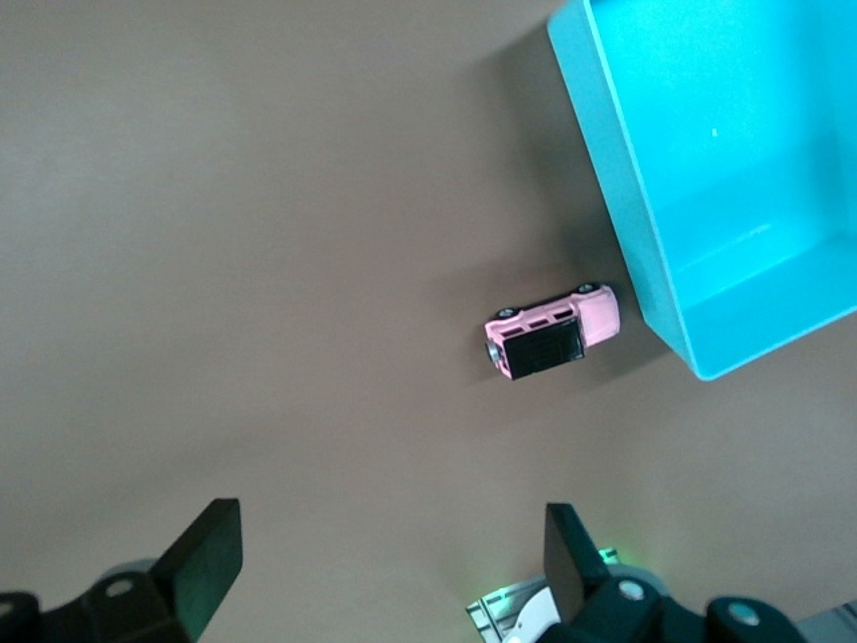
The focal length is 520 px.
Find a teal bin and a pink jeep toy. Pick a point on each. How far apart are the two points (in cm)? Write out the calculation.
Teal bin: at (715, 106), depth ≈ 45.5 cm
Pink jeep toy: at (533, 338), depth ≈ 45.6 cm
Gap across the image ≈ 26.1 cm
Depth gap = 45.6 − 45.5 = 0.1 cm
Total distance = √(gap across the image² + depth gap²) = √(26.1² + 0.1²) = 26.1 cm
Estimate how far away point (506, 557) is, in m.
0.616
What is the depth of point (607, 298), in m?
0.475
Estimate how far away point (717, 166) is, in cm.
47.5
